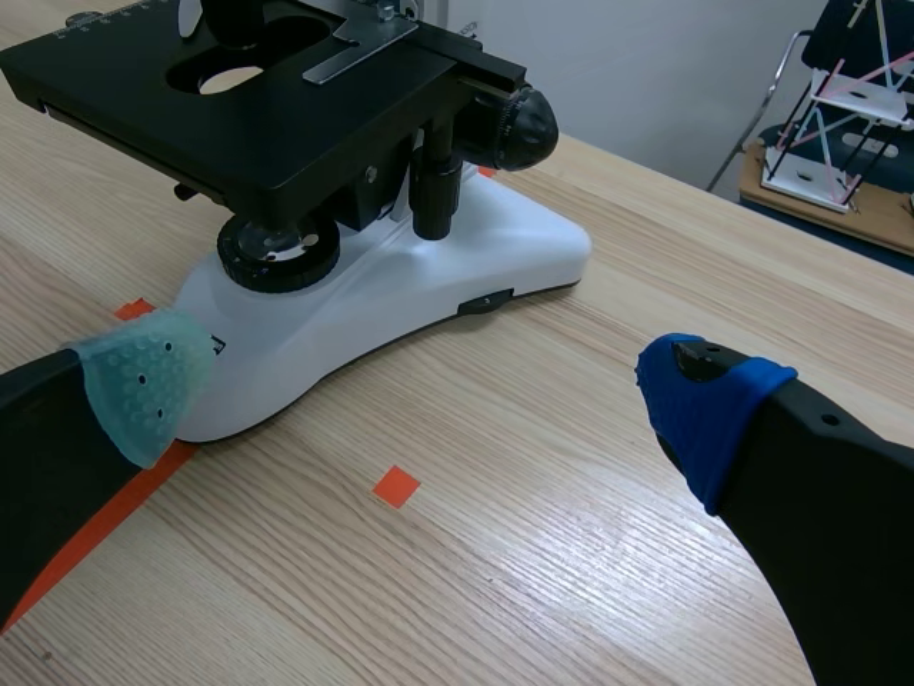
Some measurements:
[request] How far should the jaws open to grab the stage knob at pixel (436, 180)?
[reply] The width across the stage knob at pixel (436, 180) works out to 0.025 metres.
[request] closest to cam between the black stage at pixel (243, 113) and the stage knob at pixel (436, 180)?
[reply] When the black stage at pixel (243, 113) and the stage knob at pixel (436, 180) are compared by distance to the camera, the closer is the black stage.
